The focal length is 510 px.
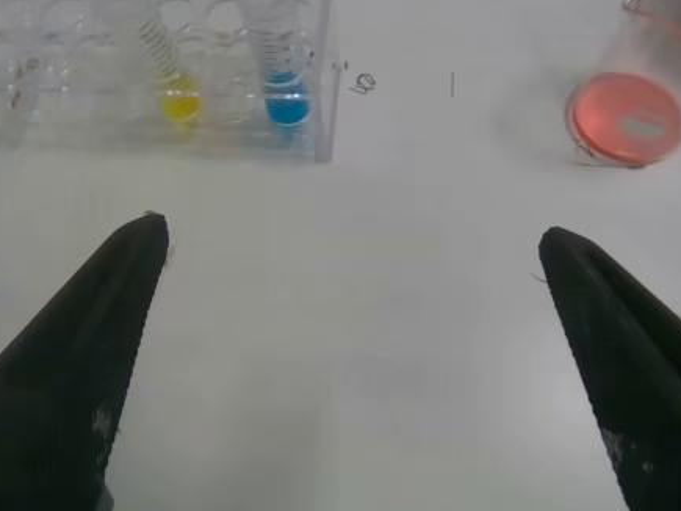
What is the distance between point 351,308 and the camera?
1.023 ft

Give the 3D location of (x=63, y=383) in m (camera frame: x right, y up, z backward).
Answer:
(-0.042, -0.020, -0.075)

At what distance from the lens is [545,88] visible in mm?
364

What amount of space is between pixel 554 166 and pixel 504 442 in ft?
0.59

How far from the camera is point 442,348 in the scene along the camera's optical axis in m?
0.30

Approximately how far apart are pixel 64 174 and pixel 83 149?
0.074ft

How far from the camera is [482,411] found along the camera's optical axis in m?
0.29

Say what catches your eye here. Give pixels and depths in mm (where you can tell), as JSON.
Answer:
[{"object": "blue-filled tube", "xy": [281, 83], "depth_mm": 293}, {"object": "clear rack", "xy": [18, 66]}, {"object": "beaker", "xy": [644, 90]}]

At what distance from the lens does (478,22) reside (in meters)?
0.39

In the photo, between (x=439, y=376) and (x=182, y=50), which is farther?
(x=182, y=50)

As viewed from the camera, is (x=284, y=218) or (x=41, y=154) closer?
(x=284, y=218)

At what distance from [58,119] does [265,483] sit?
0.29m

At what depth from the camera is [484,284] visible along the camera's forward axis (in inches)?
12.40

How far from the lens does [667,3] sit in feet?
1.27

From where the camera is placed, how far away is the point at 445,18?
0.39 meters

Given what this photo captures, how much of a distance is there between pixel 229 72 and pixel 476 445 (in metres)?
0.27

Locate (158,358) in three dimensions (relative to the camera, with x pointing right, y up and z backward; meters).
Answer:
(-0.111, -0.063, -0.304)

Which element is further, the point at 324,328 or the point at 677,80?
the point at 677,80
